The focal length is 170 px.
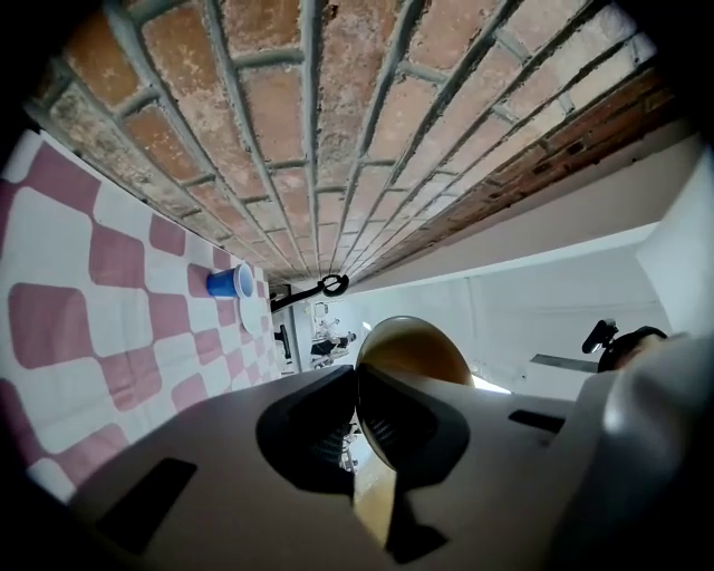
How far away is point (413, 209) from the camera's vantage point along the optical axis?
346 millimetres

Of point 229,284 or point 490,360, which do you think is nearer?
point 229,284

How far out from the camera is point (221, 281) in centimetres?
29.5

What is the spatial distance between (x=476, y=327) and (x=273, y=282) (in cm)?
254.5

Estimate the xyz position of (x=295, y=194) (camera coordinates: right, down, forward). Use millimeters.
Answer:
(-93, -139, 238)

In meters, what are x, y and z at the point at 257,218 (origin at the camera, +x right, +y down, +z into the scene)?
(-0.182, -0.123, 0.279)

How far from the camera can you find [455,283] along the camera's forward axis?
2442 millimetres

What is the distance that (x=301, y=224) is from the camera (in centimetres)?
34.8

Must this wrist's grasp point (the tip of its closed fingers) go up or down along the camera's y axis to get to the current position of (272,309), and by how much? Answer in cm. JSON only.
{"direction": "down", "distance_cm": 8.1}

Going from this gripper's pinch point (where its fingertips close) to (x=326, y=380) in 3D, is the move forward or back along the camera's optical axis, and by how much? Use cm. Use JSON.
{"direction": "back", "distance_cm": 3.0}

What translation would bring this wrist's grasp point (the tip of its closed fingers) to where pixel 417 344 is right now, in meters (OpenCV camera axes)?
(0.049, 0.001, 0.032)

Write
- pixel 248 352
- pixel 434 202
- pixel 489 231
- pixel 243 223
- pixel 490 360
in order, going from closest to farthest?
pixel 243 223, pixel 434 202, pixel 489 231, pixel 248 352, pixel 490 360

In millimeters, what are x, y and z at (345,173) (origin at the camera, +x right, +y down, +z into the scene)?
(-13, -153, 210)

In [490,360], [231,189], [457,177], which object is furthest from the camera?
[490,360]

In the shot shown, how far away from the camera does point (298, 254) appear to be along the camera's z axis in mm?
570

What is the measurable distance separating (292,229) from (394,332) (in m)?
0.326

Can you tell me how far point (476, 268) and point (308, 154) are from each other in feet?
1.661

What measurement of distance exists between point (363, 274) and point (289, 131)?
1.330m

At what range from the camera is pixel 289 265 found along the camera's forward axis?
0.713 m

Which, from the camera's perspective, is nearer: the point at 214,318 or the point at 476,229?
the point at 214,318

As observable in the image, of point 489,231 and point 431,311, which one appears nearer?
point 489,231

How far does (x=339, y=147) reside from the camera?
0.534 feet

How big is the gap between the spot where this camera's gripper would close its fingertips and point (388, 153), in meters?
0.231

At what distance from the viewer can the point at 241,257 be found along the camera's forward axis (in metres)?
0.468

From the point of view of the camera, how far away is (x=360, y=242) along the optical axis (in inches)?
21.37

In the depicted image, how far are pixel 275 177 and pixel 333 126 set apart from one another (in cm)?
10.3

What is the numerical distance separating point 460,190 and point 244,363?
67.2 centimetres
